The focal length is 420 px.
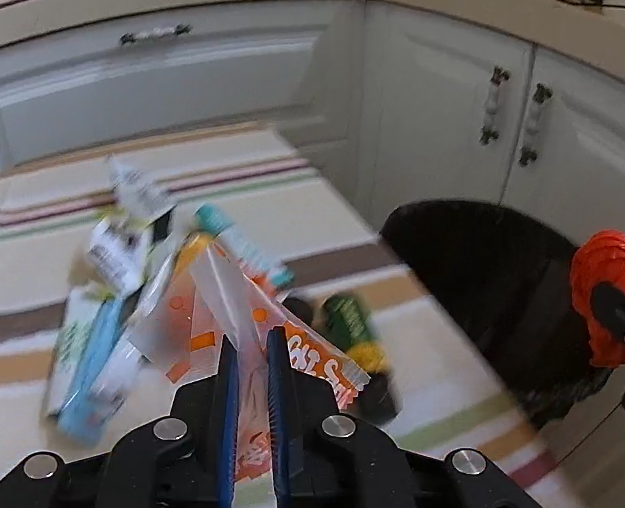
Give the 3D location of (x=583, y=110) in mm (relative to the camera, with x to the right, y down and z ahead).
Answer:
(341, -169, 417)

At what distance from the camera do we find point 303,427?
8.4 cm

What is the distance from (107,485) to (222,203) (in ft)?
0.90

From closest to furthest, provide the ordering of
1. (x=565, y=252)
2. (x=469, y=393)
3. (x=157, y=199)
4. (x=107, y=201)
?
(x=469, y=393) < (x=157, y=199) < (x=107, y=201) < (x=565, y=252)

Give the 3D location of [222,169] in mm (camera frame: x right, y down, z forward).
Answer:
(-79, -76, 365)

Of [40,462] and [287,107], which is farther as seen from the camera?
[287,107]

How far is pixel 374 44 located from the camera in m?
0.74

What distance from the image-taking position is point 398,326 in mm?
228

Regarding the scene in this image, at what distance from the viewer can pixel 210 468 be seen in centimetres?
7.0

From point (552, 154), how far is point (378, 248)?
364 millimetres

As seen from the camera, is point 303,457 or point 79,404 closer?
point 303,457

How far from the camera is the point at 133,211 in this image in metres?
0.28

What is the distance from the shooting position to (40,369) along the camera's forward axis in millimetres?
186

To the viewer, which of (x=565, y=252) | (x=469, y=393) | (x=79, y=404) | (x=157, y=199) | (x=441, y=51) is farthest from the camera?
(x=441, y=51)

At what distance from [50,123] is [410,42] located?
63.8cm

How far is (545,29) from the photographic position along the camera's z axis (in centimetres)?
39.5

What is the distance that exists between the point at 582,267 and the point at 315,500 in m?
0.17

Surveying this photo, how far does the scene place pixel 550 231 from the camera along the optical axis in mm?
433

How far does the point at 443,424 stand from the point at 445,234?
1.051 feet

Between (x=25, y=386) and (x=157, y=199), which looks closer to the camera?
(x=25, y=386)

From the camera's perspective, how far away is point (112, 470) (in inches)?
2.42

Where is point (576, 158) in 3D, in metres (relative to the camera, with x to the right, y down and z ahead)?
(0.340, -0.115, 0.448)

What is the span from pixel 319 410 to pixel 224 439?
0.074 feet
